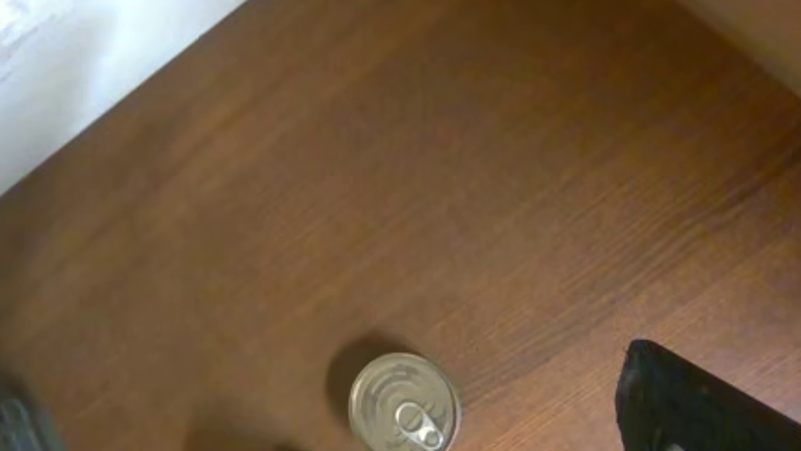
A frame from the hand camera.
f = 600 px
**How far apart are the jaw tips and the tin can near 405,407? Round it.**
The distance separating the tin can near 405,407 from the fingertips is 14 inches.

